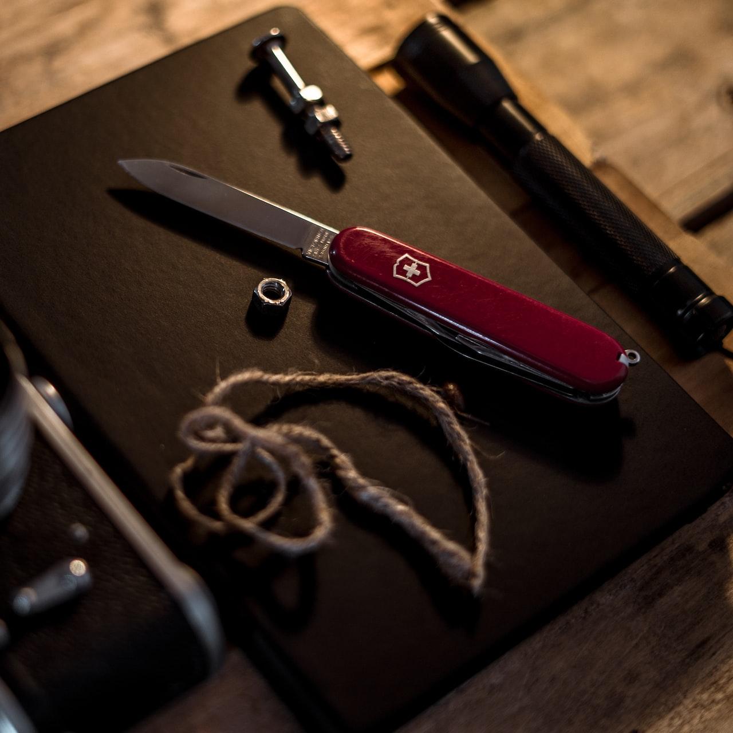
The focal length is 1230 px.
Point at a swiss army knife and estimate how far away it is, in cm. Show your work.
Position in the image: (420, 288)
Opposite edges: (119, 164), (622, 379)
Size in the image = √((622 - 119)² + (379 - 164)²) = 547 px
True size ≈ 15.2 cm
Depth = focal length · true size / size in the image = 1230 · 15.2 / 547 = 34.2 cm
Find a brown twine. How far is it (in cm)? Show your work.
Position in the image: (314, 448)
Opposite edges: (180, 434), (487, 509)
Size in the image = √((487 - 180)² + (509 - 434)²) = 316 px
True size ≈ 8.2 cm
Depth = focal length · true size / size in the image = 1230 · 8.2 / 316 = 31.9 cm
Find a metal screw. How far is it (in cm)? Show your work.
Position in the image: (302, 95)
Opposite edges: (261, 36), (347, 158)
Size in the image = √((347 - 261)² + (158 - 36)²) = 149 px
True size ≈ 4.7 cm
Depth = focal length · true size / size in the image = 1230 · 4.7 / 149 = 38.8 cm
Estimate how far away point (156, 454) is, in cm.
32.6
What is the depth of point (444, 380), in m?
0.344
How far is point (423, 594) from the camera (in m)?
0.315
